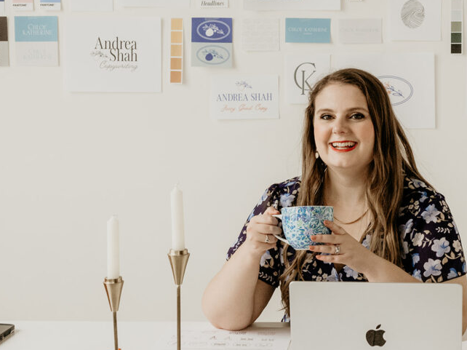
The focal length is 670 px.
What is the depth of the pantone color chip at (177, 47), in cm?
259.8
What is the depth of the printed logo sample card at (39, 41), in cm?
260.2
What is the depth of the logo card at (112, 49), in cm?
260.4
